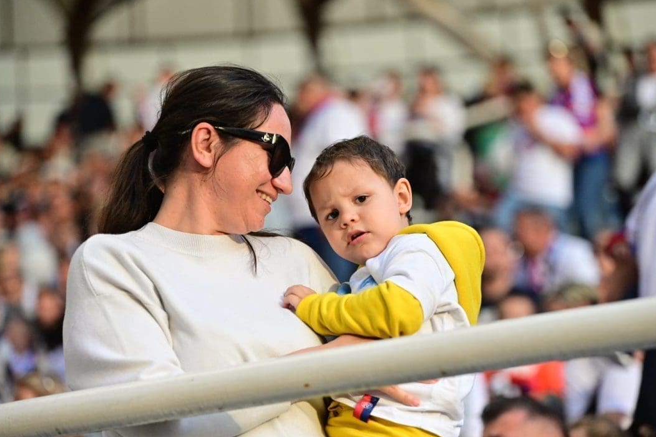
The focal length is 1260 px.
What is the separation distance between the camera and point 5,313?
9845mm

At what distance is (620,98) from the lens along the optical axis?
957 cm

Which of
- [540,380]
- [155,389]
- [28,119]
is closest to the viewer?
[155,389]

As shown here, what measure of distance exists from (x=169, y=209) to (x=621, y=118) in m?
6.86

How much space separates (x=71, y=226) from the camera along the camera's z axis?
1241 centimetres

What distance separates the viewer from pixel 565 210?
30.1 ft

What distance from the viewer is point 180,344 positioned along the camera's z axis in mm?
2665

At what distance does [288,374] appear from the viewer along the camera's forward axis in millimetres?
2106

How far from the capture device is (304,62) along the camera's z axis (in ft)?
84.4

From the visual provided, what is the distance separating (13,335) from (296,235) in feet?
20.7

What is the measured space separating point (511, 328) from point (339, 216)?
1.00m

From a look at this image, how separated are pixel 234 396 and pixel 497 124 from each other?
10147 mm

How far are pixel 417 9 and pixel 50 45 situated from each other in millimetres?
11430

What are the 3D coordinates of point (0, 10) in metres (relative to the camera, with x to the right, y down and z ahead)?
(-6.94, -4.40, 26.86)

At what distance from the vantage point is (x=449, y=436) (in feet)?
8.90

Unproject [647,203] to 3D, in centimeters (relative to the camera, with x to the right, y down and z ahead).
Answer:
(117, -5, 460)

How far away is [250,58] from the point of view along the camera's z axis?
26.2 metres

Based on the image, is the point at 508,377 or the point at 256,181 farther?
the point at 508,377

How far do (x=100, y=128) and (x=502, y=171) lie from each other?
268 inches

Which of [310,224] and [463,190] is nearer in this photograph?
[310,224]

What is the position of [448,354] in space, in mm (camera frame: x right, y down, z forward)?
(191, 216, 1999)

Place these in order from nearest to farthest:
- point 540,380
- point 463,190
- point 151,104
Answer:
point 540,380, point 463,190, point 151,104
